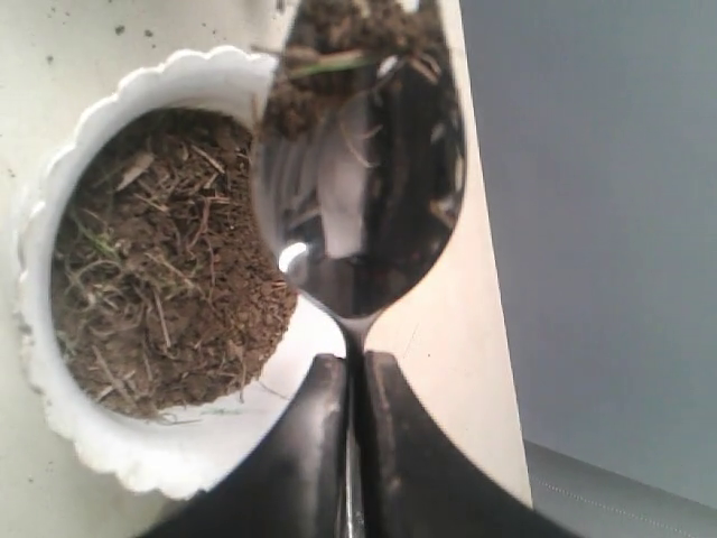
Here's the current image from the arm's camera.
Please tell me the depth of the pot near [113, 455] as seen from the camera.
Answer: The depth of the pot near [113, 455] is 13.7 centimetres.
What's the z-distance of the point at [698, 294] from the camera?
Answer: The point at [698, 294] lies at roughly 70.5 centimetres from the camera.
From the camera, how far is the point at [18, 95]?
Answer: The point at [18, 95] has a depth from the camera of 18.5 centimetres.
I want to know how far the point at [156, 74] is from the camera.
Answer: In camera coordinates, the point at [156, 74] has a depth of 13.2 centimetres.
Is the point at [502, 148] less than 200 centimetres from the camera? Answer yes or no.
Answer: yes
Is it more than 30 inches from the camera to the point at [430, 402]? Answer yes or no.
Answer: no
